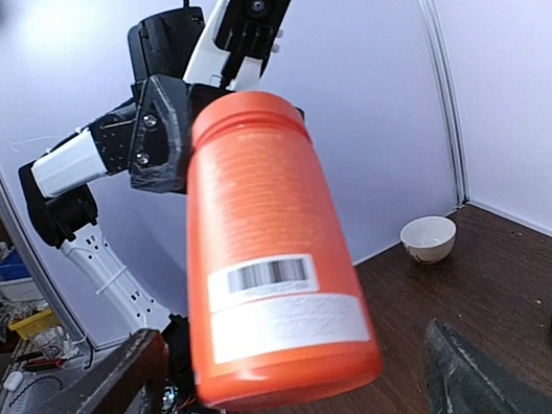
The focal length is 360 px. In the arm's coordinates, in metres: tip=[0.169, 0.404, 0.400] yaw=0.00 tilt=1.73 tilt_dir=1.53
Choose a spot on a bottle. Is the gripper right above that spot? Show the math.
Bottle: pixel (268, 258)
Spot straight below the gripper: (294, 350)
Gap right in the image ≈ 0.001 m
Gap up in the image ≈ 0.005 m
Image right, in the arm's axes = (cos(yaw), sin(yaw)) = (cos(0.00), sin(0.00)) = (1.000, 0.000)
Image up, in the arm's axes = (-sin(yaw), cos(yaw)) = (0.000, 1.000)
Move = gap right × image right + gap up × image up = 0.001 × (1.000, 0.000) + 0.005 × (0.000, 1.000) = (0.001, 0.005) m
New position = tip + move = (0.169, 0.404) + (0.001, 0.005) = (0.170, 0.409) m
Length of the move = √(0.001² + 0.005²) = 0.005 m
Lined up (within 0.02 m)? 0.005 < 0.02, so yes
